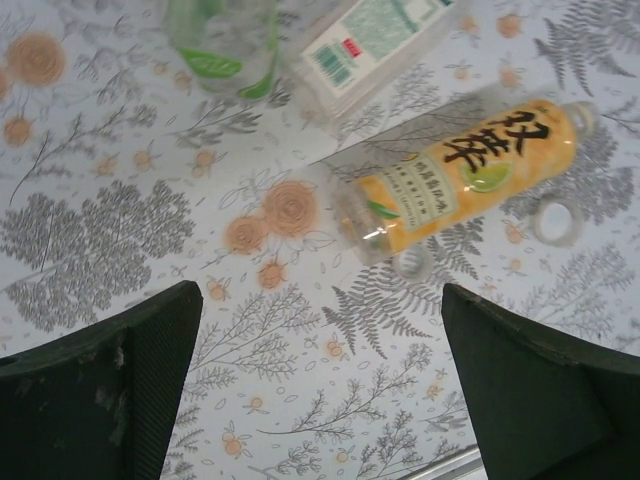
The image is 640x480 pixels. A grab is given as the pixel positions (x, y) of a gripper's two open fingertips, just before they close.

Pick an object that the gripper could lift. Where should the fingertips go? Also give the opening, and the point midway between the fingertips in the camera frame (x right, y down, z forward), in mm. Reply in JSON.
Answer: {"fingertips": [[426, 130], [470, 229]], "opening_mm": 82, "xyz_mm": [101, -46, 296]}

